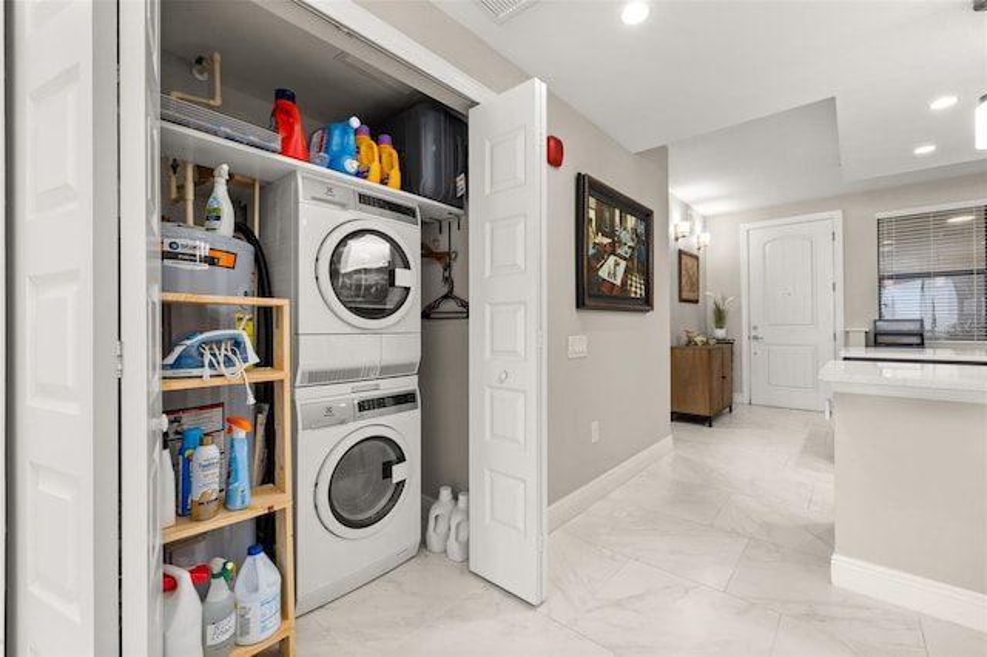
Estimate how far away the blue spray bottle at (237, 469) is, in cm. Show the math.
Edge pixels: (239, 416), (236, 510)
Physical size: about 28.7 cm
Size in pixels = sqrt((239 - 236)^2 + (510 - 416)^2) = 94 px
Focal length: about 440 px
Depth = focal length * physical size / size in pixels = 440 * 28.7 / 94 = 134.3 cm
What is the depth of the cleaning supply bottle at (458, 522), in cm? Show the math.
Edge pixels: (459, 493), (458, 562)
Physical size: about 32.2 cm
Size in pixels = sqrt((459 - 458)^2 + (562 - 493)^2) = 69 px
Depth = focal length * physical size / size in pixels = 440 * 32.2 / 69 = 205.3 cm
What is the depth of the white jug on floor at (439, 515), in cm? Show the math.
Edge pixels: (446, 485), (433, 552)
Physical size: about 32.8 cm
Size in pixels = sqrt((446 - 433)^2 + (552 - 485)^2) = 68 px
Depth = focal length * physical size / size in pixels = 440 * 32.8 / 68 = 212.2 cm
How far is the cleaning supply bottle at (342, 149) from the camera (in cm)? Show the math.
Edge pixels: (353, 116), (349, 175)
Physical size: about 23.9 cm
Size in pixels = sqrt((353 - 349)^2 + (175 - 116)^2) = 59 px
Depth = focal length * physical size / size in pixels = 440 * 23.9 / 59 = 178.2 cm
